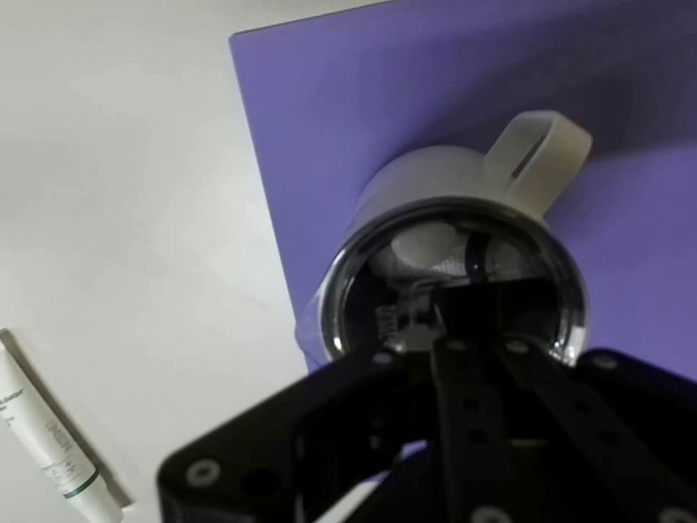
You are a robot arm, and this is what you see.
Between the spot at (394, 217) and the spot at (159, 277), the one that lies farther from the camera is the spot at (159, 277).
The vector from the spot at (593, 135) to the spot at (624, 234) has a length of 5.0 cm.
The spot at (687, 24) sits 21.6 cm from the camera.
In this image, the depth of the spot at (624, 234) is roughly 24.9 cm.
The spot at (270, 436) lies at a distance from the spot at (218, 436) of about 0.9 cm.
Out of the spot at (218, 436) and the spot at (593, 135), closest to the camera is the spot at (218, 436).
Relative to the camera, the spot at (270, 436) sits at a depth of 9.4 cm.
